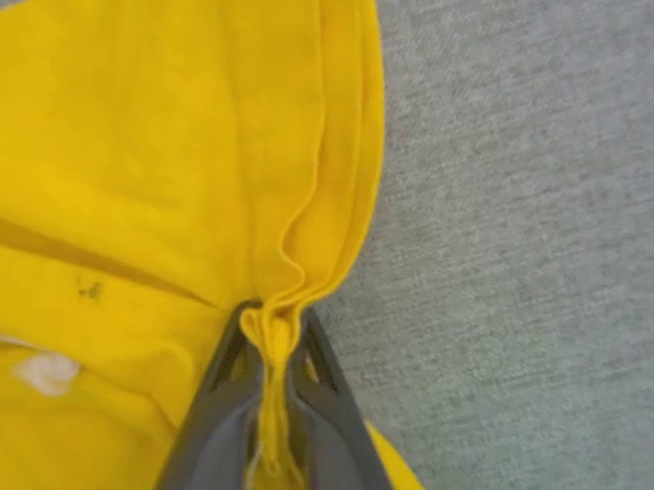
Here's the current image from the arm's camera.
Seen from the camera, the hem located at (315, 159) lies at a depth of 9.1 centimetres.
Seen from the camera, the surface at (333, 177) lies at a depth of 9.2 centimetres.
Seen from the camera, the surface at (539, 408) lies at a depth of 9.6 centimetres.
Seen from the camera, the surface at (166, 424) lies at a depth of 9.3 centimetres.
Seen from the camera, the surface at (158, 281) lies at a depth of 9.3 centimetres.
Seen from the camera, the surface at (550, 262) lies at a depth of 9.9 centimetres.
